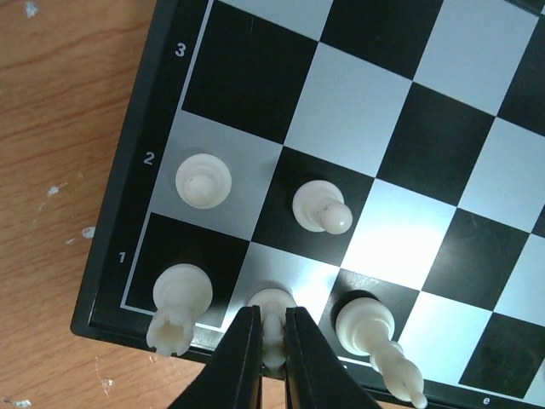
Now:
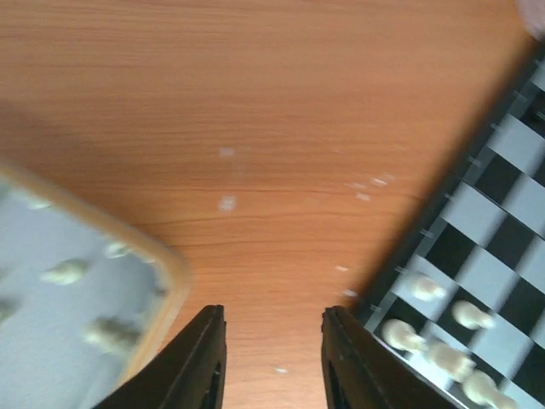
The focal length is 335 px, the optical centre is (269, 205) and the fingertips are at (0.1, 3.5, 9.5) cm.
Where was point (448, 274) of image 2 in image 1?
[254, 131]
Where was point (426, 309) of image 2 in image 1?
[226, 223]
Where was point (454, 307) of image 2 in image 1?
[285, 196]
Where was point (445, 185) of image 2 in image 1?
out of view
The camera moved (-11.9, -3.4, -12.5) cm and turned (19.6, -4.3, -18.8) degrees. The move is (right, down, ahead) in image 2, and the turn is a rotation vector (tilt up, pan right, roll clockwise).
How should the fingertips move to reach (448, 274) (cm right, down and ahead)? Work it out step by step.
In image 1: (254, 131)
Lens distortion: small
With the camera's turn undone = (254, 131) rotated by (-19.6, 4.3, 18.8) degrees = (285, 248)
Shift in x = 285 − 448 = -163 px
Pixels from centre = 285 − 269 = 16 px
Depth = (focal length × move right − pixels from centre × move ahead) / shift = (335 × (-11.9) − 16 × (-12.5)) / (-163) = (-3986.5 − (-200)) / (-163) = -3786.5 / (-163) = 23.2 cm
Right of the camera ≈ 12.5 cm
Down from the camera ≈ 4.9 cm
From the fingertips = (right, down, depth) − fingertips = (12.5, 4.9, 23.2) − (0.1, 3.5, 9.5) = (12.4, 1.4, 13.7) cm
Would the fingertips close on that exact spot? no
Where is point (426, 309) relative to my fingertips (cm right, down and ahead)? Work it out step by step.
In image 1: (226, 223)
Lens distortion: small
With the camera's turn undone = (226, 223) rotated by (-19.6, 4.3, 18.8) degrees = (226, 330)
Shift in x = 226 − 426 = -200 px
Pixels from centre = 226 − 269 = -43 px
Depth = (focal length × move right − pixels from centre × move ahead) / shift = (335 × (-11.9) − (-43) × (-12.5)) / (-200) = (-3986.5 − 537.5) / (-200) = -4524 / (-200) = 22.6 cm
Right of the camera = (x − centre x) × depth / focal length = (426 − 269) × 22.6 / 335 = 10.6 cm
Down from the camera = (y − centre y) × depth / focal length = (309 − 205) × 22.6 / 335 = 7.0 cm
From the fingertips = (right, down, depth) − fingertips = (10.6, 7.0, 22.6) − (0.1, 3.5, 9.5) = (10.5, 3.5, 13.1) cm
Would the fingertips close on that exact spot? no
